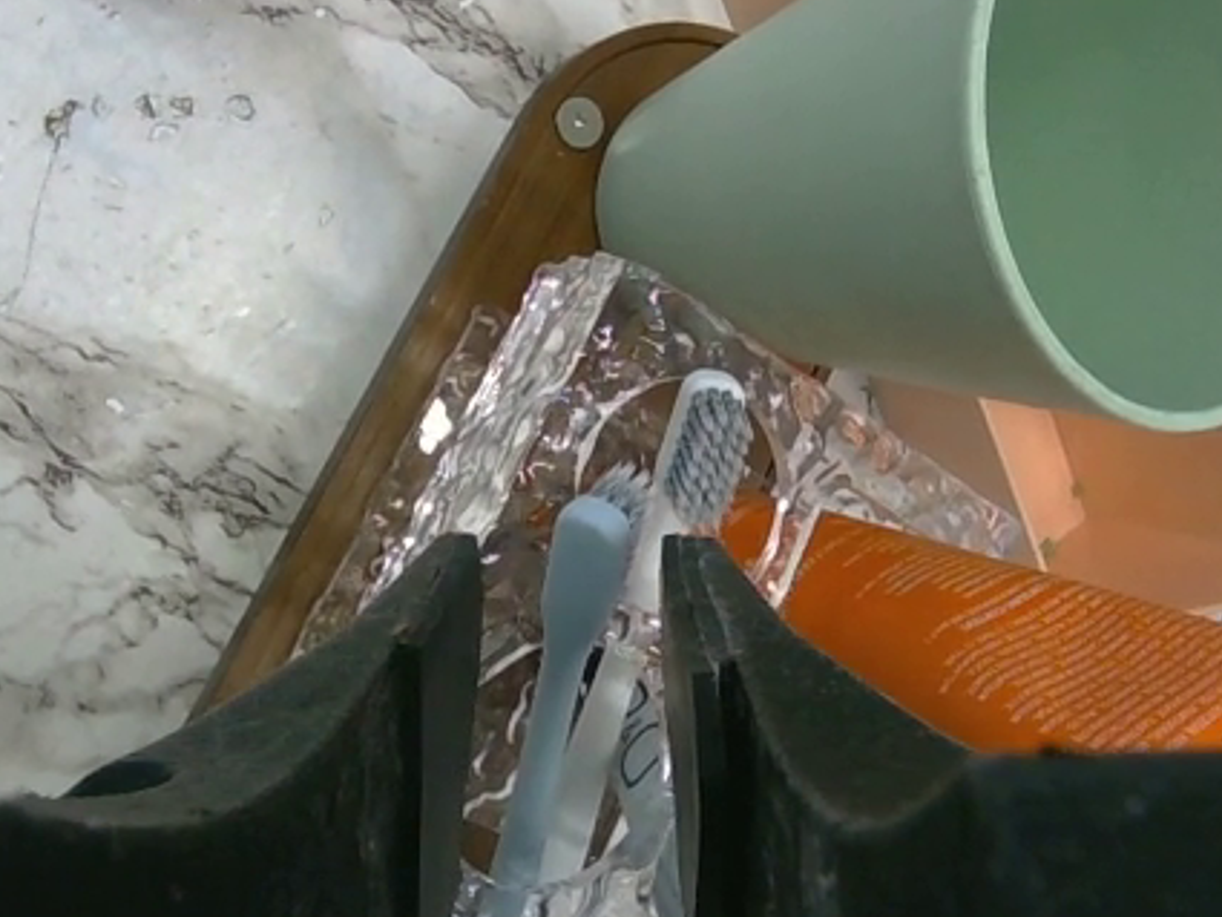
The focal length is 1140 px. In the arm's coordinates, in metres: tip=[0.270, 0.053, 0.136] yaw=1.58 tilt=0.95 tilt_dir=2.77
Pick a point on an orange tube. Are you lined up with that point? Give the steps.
Orange tube: pixel (1050, 651)
Where the gripper would land if lowered vertically: (557, 548)
Gap right in the picture: about 0.062 m
Gap up in the picture: about -0.015 m
Picture right, in the arm's axes = (cos(yaw), sin(yaw)) = (cos(1.58), sin(1.58)) = (-0.009, 1.000)
Picture up, in the arm's axes = (-sin(yaw), cos(yaw)) = (-1.000, -0.009)
Move = gap right * picture right + gap up * picture up = 0.062 * (-0.009, 1.000) + (-0.015) * (-1.000, -0.009) = (0.014, 0.062) m
New position = tip + move = (0.270, 0.053) + (0.014, 0.062) = (0.284, 0.115) m
Distance to move = sqrt(0.014^2 + 0.062^2) = 0.064 m
Lined up (within 0.02 m)? 0.064 >= 0.02, so no
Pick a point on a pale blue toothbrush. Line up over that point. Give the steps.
Pale blue toothbrush: pixel (567, 671)
Where the gripper would land if lowered vertically: (557, 548)
Gap right in the picture: about 0.007 m
Gap up in the picture: about -0.019 m
Picture right, in the arm's axes = (cos(yaw), sin(yaw)) = (cos(1.58), sin(1.58)) = (-0.009, 1.000)
Picture up, in the arm's axes = (-sin(yaw), cos(yaw)) = (-1.000, -0.009)
Move = gap right * picture right + gap up * picture up = 0.007 * (-0.009, 1.000) + (-0.019) * (-1.000, -0.009) = (0.019, 0.007) m
New position = tip + move = (0.270, 0.053) + (0.019, 0.007) = (0.289, 0.060) m
Distance to move = sqrt(0.019^2 + 0.007^2) = 0.02025 m
Already lined up (within 0.02 m)? 0.02025 >= 0.02, so no
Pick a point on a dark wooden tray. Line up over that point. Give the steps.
Dark wooden tray: pixel (464, 300)
Where the gripper would land if lowered vertically: (557, 548)
Gap right in the picture: about 0.021 m, ignoring height (the point only appears left of the landing spot because of the viewpoint)
Gap up in the picture: about 0.041 m
Picture right, in the arm's axes = (cos(yaw), sin(yaw)) = (cos(1.58), sin(1.58)) = (-0.009, 1.000)
Picture up, in the arm's axes = (-sin(yaw), cos(yaw)) = (-1.000, -0.009)
Move = gap right * picture right + gap up * picture up = 0.021 * (-0.009, 1.000) + 0.041 * (-1.000, -0.009) = (-0.041, 0.021) m
New position = tip + move = (0.270, 0.053) + (-0.041, 0.021) = (0.229, 0.074) m
Distance to move = sqrt((-0.041)^2 + 0.021^2) = 0.046 m
Already lined up (within 0.02 m)? 0.046 >= 0.02, so no
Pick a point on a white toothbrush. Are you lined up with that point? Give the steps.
White toothbrush: pixel (703, 452)
Where the gripper would land if lowered vertically: (557, 548)
Gap right in the picture: about 0.025 m
Gap up in the picture: about 0.013 m
Picture right, in the arm's axes = (cos(yaw), sin(yaw)) = (cos(1.58), sin(1.58)) = (-0.009, 1.000)
Picture up, in the arm's axes = (-sin(yaw), cos(yaw)) = (-1.000, -0.009)
Move = gap right * picture right + gap up * picture up = 0.025 * (-0.009, 1.000) + 0.013 * (-1.000, -0.009) = (-0.013, 0.025) m
New position = tip + move = (0.270, 0.053) + (-0.013, 0.025) = (0.257, 0.078) m
Distance to move = sqrt((-0.013)^2 + 0.025^2) = 0.028 m
Lined up (within 0.02 m)? 0.028 >= 0.02, so no
